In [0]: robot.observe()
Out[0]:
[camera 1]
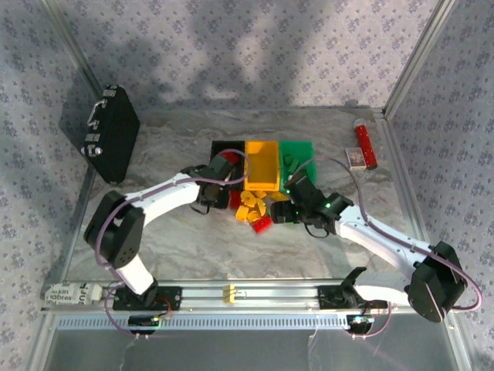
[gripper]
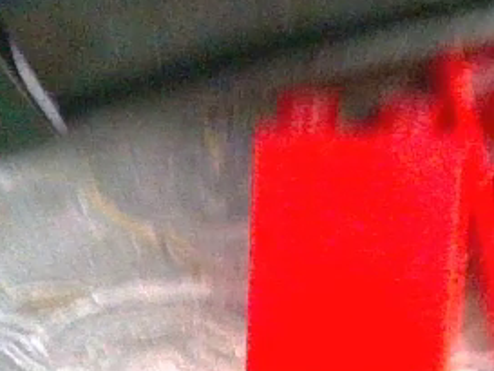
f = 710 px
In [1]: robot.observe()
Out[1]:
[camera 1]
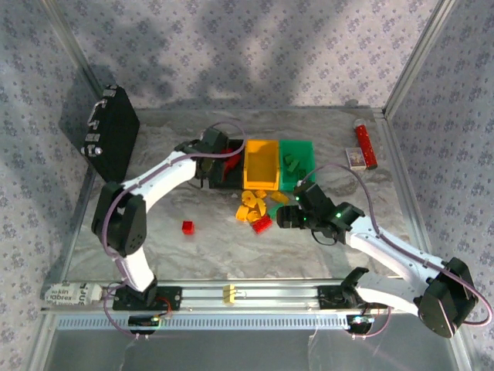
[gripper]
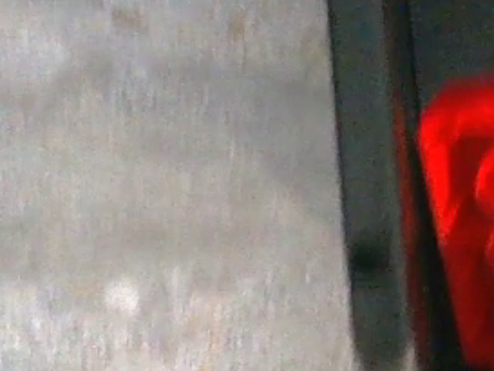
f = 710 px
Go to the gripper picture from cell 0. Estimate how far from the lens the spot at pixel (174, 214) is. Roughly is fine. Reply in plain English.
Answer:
From where the picture was taken, the spot at pixel (174, 214) is about 14 centimeters away.
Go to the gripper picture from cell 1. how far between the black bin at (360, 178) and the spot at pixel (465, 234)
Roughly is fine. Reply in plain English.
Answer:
From the black bin at (360, 178) to the spot at pixel (465, 234) it is 5 centimeters.
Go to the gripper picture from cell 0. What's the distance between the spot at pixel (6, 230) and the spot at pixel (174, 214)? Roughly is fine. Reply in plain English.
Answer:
distance from the spot at pixel (6, 230) to the spot at pixel (174, 214) is roughly 3 centimeters
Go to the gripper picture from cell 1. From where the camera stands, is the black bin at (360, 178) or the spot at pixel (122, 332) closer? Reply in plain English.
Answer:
Of the black bin at (360, 178) and the spot at pixel (122, 332), nearest the camera position is the black bin at (360, 178).
